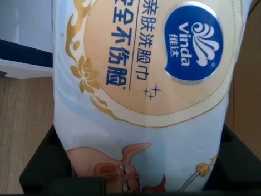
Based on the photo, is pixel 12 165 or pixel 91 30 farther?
pixel 12 165

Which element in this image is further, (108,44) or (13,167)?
(13,167)

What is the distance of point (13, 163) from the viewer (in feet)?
0.572

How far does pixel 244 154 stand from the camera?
0.080 meters

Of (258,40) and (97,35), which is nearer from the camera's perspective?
(97,35)

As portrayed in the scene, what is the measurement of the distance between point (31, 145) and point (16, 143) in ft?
0.069

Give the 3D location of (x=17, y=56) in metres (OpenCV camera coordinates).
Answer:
(-0.079, -0.029, 0.121)

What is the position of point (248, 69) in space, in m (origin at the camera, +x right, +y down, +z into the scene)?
(0.124, -0.030, 0.204)

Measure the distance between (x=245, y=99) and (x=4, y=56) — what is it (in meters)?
0.229

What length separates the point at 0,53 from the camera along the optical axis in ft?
0.360

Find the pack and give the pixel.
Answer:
[147, 93]

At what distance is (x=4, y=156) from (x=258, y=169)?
0.639 ft

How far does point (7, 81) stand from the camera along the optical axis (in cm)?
16.6

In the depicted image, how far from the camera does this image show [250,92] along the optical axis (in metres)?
0.201

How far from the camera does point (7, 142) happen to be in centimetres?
16.7

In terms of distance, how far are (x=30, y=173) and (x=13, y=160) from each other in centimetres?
13.6

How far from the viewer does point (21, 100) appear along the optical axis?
0.598 ft

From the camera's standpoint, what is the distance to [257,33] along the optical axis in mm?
195
